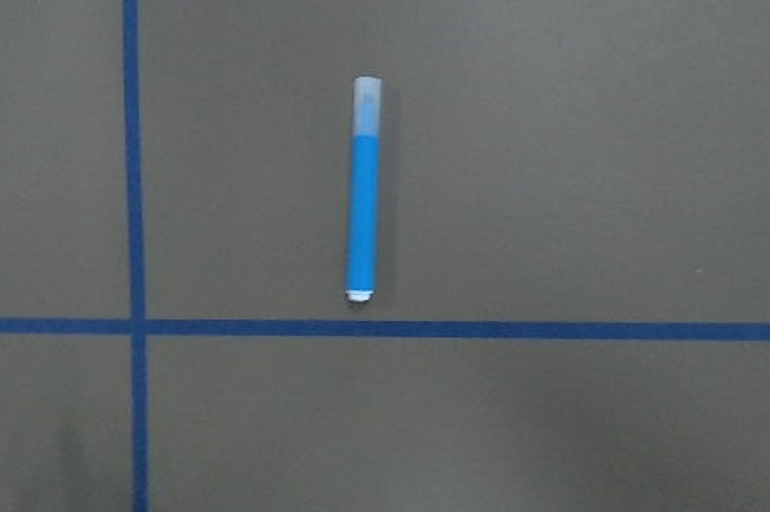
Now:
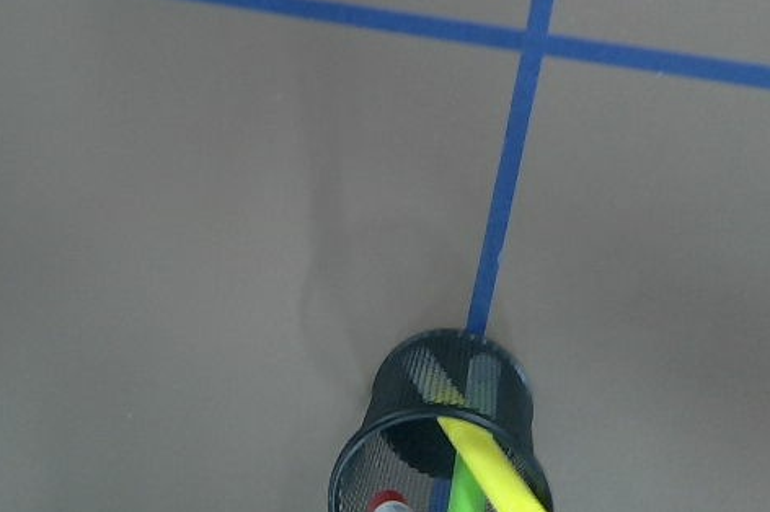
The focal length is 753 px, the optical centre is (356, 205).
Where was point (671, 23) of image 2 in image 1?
[227, 299]
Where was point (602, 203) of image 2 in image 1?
[208, 439]
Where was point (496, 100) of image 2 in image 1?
[117, 372]
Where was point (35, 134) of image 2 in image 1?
out of view
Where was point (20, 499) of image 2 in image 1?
out of view
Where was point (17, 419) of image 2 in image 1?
out of view
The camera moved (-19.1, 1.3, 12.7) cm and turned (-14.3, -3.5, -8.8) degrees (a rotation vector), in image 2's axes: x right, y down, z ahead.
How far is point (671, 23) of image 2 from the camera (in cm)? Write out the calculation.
In image 1: (227, 299)
Lens distortion: small
Without the rotation = (227, 299) rotated by (14.3, 3.5, 8.8) degrees = (275, 93)
Disparity in x = 275 - 671 = -396 px
Pixels from centre = 275 - 356 = -81 px
Depth = (focal length * move right - pixels from centre * move ahead) / disparity = (753 * (-19.1) - (-81) * 12.7) / (-396) = (-14382.3 - (-1028.7)) / (-396) = -13353.6 / (-396) = 33.7 cm
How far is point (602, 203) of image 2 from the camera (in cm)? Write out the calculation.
In image 1: (208, 439)
Lens distortion: small
Without the rotation = (208, 439) rotated by (14.3, 3.5, 8.8) degrees = (242, 223)
Disparity in x = 242 - 602 = -360 px
Pixels from centre = 242 - 356 = -114 px
Depth = (focal length * move right - pixels from centre * move ahead) / disparity = (753 * (-19.1) - (-114) * 12.7) / (-360) = (-14382.3 - (-1447.8)) / (-360) = -12934.5 / (-360) = 35.9 cm
